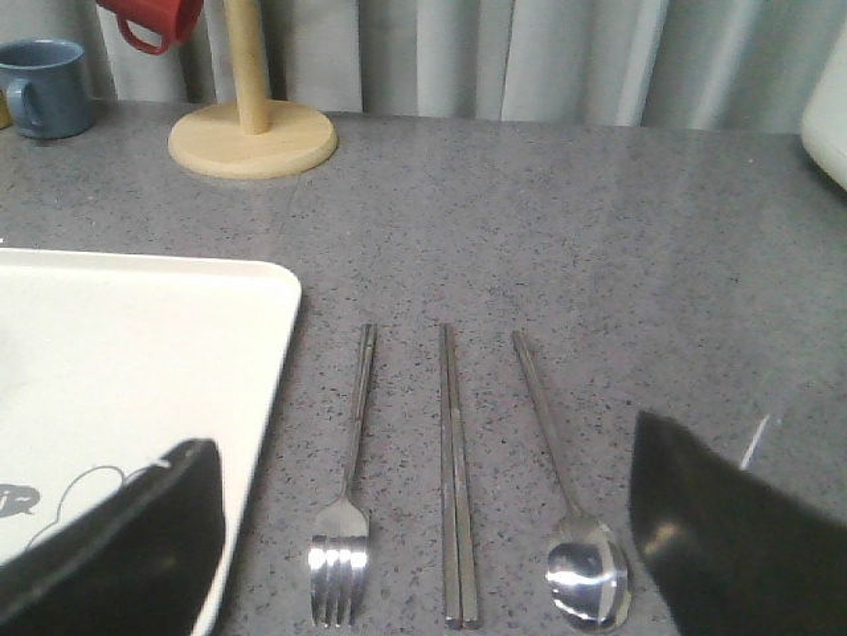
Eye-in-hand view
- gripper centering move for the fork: left 40 mm and down 130 mm
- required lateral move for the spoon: right
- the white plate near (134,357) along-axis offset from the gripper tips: 244 mm
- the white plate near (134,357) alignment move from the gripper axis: left 169 mm and down 91 mm
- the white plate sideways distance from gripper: left 169 mm
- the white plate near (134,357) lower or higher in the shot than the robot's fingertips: higher
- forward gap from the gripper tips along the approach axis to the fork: 141 mm
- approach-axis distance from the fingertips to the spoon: 135 mm
